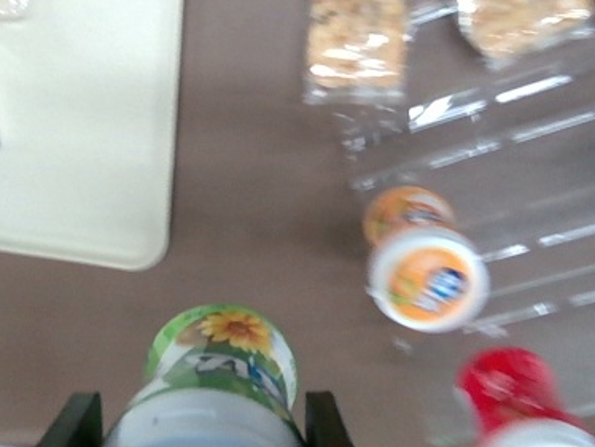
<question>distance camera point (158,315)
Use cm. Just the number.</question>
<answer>53.3</answer>
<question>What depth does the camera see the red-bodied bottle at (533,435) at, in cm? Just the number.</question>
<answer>28.9</answer>
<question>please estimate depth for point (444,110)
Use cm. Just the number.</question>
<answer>45.6</answer>
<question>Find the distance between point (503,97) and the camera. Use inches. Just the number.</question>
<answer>17.8</answer>
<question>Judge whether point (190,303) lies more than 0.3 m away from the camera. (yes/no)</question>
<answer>Yes</answer>
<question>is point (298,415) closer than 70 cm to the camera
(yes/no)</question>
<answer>Yes</answer>
